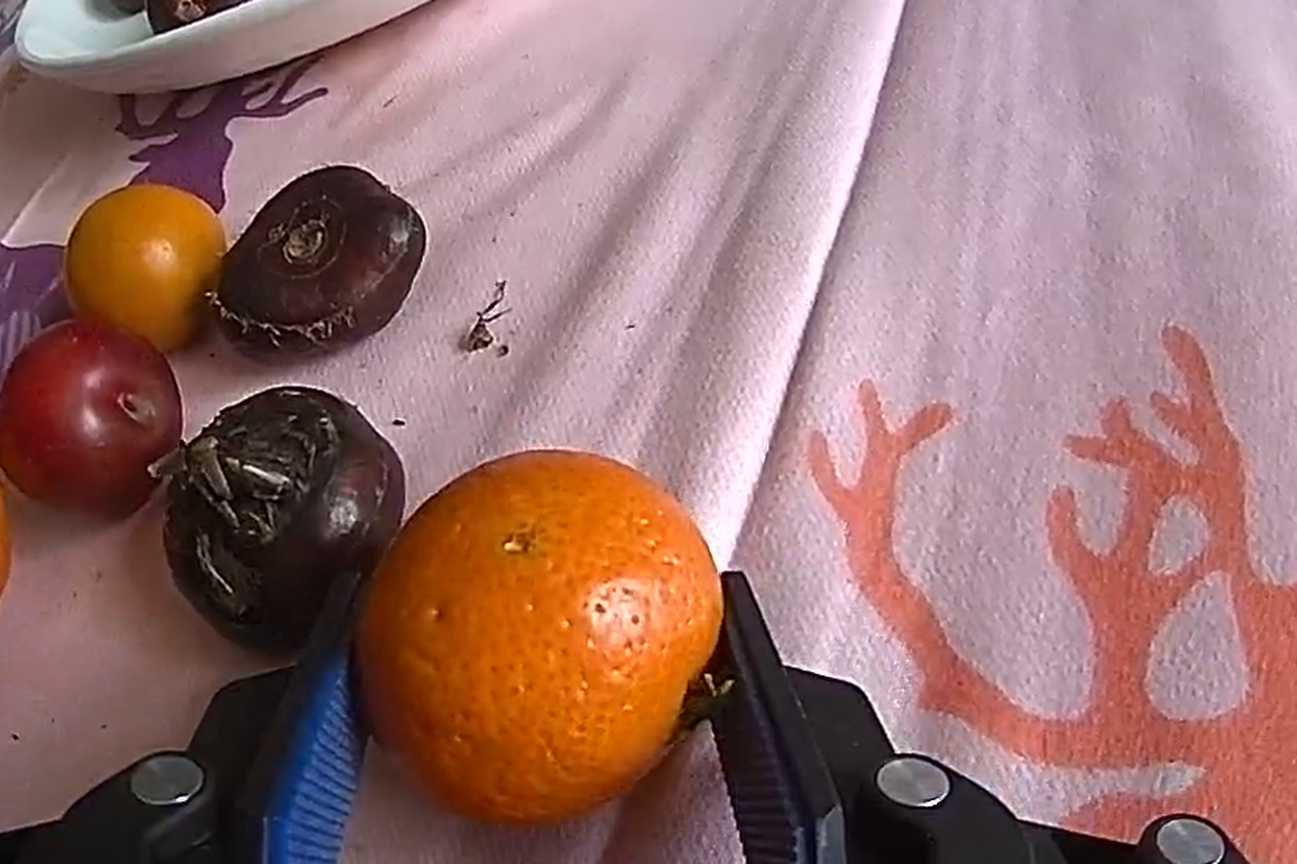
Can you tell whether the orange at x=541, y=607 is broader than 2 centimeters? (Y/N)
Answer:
Y
